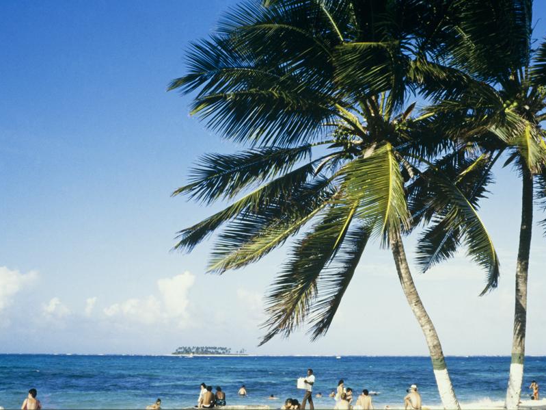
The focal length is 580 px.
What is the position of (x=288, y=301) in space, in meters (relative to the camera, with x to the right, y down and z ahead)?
(0.25, 1.62, 9.80)

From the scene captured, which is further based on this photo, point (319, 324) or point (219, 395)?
point (219, 395)

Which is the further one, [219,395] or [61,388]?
[61,388]

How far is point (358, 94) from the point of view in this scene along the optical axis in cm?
980

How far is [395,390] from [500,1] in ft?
130

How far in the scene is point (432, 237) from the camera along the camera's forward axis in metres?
13.4

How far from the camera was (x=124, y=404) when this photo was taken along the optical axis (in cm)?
3200

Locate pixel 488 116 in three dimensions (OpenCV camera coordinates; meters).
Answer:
(3.68, -1.52, 9.98)

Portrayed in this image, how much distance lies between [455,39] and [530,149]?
2480mm

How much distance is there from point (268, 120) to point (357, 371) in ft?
237

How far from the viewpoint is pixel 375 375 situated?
6761 centimetres

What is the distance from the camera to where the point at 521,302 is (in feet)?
37.7

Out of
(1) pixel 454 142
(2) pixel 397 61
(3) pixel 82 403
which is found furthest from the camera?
(3) pixel 82 403

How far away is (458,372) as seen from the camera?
72783mm

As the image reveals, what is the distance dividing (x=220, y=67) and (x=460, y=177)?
5.41 m

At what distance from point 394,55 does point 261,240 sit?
394 centimetres

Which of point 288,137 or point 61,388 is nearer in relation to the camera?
point 288,137

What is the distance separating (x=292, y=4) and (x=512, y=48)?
3911mm

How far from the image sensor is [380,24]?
938cm

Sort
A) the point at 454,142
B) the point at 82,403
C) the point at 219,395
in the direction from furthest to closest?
the point at 82,403
the point at 219,395
the point at 454,142

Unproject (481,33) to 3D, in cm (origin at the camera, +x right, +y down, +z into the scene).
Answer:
(362, -296, 1013)

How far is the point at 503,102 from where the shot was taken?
10.5 metres

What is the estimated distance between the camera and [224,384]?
5267 centimetres
